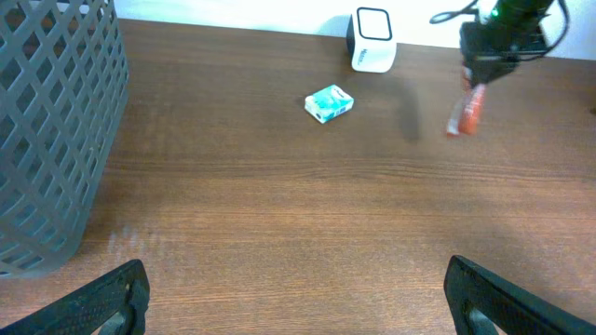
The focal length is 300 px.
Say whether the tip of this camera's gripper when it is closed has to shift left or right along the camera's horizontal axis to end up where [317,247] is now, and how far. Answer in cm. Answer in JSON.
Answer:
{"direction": "right", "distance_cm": 2.5}

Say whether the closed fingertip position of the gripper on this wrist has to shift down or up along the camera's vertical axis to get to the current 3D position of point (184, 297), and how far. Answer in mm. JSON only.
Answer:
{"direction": "down", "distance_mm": 111}

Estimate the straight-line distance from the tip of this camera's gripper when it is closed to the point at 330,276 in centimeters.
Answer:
29.7

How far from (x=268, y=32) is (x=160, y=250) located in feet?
1.78

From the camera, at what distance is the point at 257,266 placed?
36.7cm

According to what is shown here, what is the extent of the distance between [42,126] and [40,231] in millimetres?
97

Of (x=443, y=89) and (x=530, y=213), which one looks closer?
(x=530, y=213)

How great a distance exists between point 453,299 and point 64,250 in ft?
1.24

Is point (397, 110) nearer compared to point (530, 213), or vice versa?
point (530, 213)

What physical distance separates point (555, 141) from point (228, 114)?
63.7 centimetres

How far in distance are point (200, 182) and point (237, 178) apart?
51 millimetres

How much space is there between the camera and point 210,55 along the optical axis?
24.13 inches

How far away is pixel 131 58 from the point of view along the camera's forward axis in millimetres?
574

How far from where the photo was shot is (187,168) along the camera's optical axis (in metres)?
0.44

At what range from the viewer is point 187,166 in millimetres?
442

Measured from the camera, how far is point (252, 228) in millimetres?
397

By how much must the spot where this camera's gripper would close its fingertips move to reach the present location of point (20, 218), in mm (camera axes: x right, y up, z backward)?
(-233, -9, -157)

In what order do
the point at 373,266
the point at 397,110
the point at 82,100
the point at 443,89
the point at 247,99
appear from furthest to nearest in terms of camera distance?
the point at 443,89 → the point at 397,110 → the point at 247,99 → the point at 373,266 → the point at 82,100

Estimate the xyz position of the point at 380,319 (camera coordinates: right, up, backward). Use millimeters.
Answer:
(95, -177, -350)

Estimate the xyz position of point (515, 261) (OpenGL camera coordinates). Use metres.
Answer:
(0.305, -0.131, -0.421)

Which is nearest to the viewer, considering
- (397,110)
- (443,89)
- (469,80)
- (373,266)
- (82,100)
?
(82,100)

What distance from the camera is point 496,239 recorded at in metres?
0.44

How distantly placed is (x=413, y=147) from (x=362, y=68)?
8.67 inches

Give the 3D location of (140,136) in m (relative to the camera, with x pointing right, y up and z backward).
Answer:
(-0.245, 0.049, -0.463)

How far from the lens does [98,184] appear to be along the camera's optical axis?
383mm

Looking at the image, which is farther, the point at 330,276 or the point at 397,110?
the point at 397,110

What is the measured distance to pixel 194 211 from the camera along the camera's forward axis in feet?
1.31
